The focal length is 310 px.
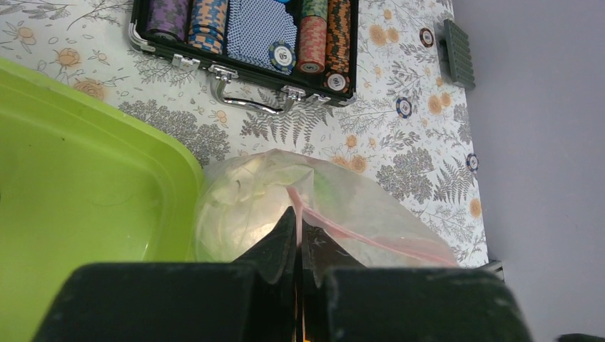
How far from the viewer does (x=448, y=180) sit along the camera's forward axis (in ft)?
2.01

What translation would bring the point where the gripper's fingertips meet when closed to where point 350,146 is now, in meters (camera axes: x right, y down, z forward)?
(0.077, -0.064, 0.345)

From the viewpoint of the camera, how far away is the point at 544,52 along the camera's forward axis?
1.878ft

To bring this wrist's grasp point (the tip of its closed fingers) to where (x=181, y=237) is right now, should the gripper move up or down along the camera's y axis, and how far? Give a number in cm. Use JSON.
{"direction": "down", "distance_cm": 4.4}

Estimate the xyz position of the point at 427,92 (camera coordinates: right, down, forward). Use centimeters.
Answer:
(24.4, -16.2, 60.4)

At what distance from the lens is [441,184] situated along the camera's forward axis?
600mm

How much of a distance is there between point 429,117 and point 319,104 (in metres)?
0.26

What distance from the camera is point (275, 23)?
411 millimetres

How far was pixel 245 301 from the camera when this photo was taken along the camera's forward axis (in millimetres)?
34

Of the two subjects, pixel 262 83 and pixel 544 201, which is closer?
pixel 262 83

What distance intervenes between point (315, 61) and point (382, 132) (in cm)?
18.5

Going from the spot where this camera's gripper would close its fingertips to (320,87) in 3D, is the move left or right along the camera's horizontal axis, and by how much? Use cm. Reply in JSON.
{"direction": "right", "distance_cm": 2.5}

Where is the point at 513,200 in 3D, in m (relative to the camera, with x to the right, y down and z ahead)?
(0.449, 0.056, 0.651)

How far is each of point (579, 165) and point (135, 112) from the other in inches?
28.48

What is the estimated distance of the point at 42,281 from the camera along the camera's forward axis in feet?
0.95

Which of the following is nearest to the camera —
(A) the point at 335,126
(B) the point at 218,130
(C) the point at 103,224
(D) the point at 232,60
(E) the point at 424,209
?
(C) the point at 103,224

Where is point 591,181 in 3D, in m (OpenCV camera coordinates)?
(0.512, 0.013, 0.541)

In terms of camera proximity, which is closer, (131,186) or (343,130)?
(131,186)

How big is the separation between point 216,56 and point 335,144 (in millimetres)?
216

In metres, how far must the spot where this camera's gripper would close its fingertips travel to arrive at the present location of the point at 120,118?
0.20

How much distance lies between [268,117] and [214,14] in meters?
0.14

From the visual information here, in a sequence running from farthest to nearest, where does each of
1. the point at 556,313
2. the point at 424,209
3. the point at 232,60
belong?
1. the point at 556,313
2. the point at 424,209
3. the point at 232,60

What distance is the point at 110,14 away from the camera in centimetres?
33.8

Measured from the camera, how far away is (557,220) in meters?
0.59

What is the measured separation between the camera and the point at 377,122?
0.53m

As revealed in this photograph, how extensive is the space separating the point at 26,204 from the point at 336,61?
39.6 centimetres

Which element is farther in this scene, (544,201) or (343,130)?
(544,201)
